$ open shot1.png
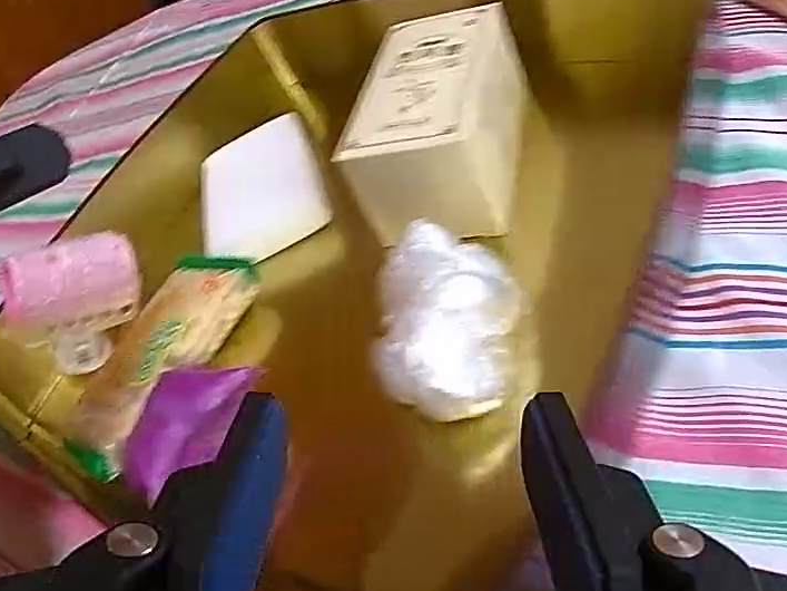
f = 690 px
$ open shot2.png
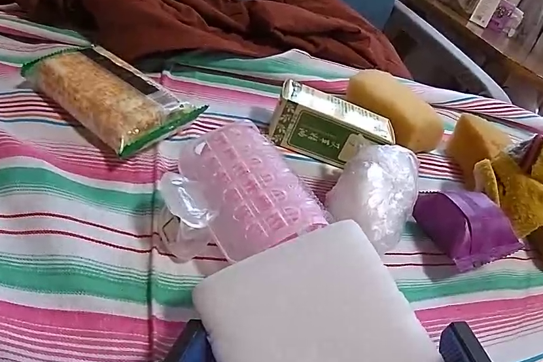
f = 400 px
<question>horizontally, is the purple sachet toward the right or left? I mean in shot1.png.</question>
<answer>Left.</answer>
